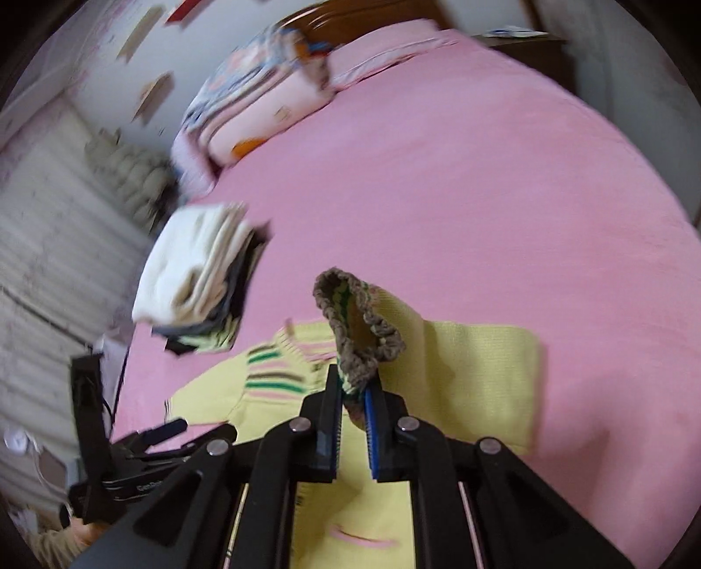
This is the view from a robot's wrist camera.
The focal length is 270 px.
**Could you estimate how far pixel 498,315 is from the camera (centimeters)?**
That's 25.0 cm.

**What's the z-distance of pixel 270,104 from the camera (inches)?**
Somewhere near 34.0 in.

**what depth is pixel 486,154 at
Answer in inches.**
I'd estimate 14.0 in.

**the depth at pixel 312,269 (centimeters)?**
Approximately 43.9 cm.

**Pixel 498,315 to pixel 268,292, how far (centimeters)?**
I'd say 38.1 cm.

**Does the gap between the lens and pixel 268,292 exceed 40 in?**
No.

